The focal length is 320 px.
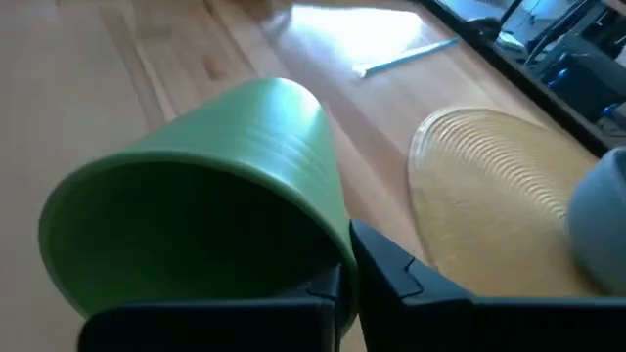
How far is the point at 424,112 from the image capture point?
33.8cm

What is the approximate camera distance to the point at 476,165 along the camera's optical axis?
0.309 metres

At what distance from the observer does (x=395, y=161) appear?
10.68 inches

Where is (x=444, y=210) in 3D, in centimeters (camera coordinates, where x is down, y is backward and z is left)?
(2.7, -25.3, -10.1)

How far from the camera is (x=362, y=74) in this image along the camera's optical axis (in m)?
0.340

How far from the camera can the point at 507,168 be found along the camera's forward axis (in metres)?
0.326

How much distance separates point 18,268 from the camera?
0.443ft

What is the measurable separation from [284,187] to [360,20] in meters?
0.419

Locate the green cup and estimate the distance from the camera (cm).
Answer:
[196,186], 14.0 cm

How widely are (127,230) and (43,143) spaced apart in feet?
0.366

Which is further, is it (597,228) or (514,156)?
(514,156)

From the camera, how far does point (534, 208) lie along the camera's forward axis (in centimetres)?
29.9

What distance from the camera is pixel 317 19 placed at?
1.256ft

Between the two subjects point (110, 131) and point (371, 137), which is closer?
point (110, 131)

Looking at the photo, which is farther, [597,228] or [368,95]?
[368,95]

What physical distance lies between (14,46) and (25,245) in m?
0.145

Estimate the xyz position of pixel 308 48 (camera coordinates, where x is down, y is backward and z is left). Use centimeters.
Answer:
(-13.6, -33.5, 1.0)

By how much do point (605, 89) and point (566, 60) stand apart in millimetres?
328
